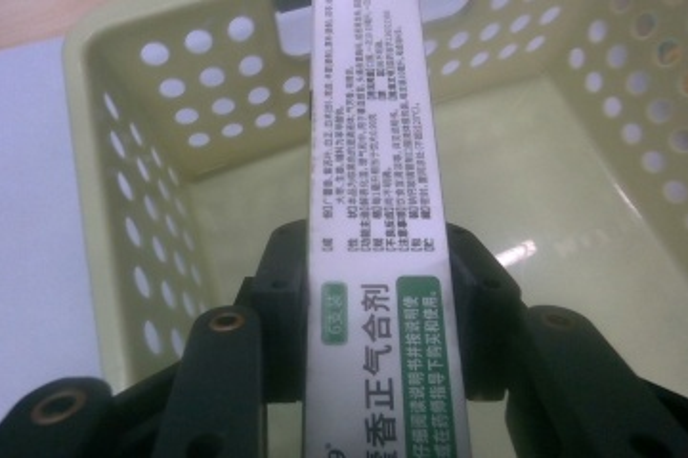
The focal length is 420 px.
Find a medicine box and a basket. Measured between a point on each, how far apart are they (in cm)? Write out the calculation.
Medicine box: pixel (377, 191), depth ≈ 8.9 cm
Basket: pixel (142, 182), depth ≈ 14.0 cm
Difference across the image ≈ 7.4 cm
Depth difference = 14.0 - 8.9 = 5.1 cm
Distance = √(difference across the image² + depth difference²) = √(7.4² + 5.1²) = 9.0 cm
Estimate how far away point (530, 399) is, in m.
0.07
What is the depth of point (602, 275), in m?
0.18
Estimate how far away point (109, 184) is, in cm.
11.3
